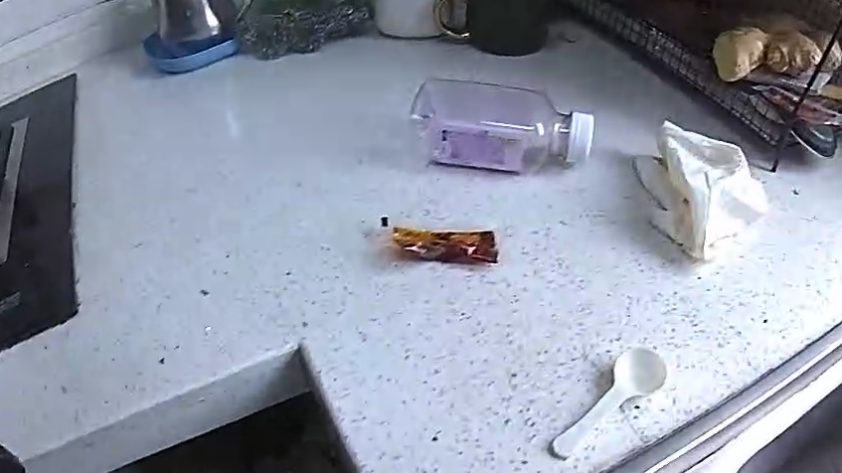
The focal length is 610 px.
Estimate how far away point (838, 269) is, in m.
0.377
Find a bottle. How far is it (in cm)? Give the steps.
Position in the image: (473, 123)
Opposite edges: (411, 117), (592, 139)
Size in the image = √((592 − 411)² + (139 − 117)²) = 182 px
Real size ≈ 12.9 cm
Depth = focal length × real size / size in the image = 610 × 12.9 / 182 = 43.2 cm
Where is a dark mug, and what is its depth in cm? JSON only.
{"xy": [506, 16], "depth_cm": 51.7}
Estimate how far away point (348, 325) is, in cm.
34.0
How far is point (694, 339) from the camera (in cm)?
33.7
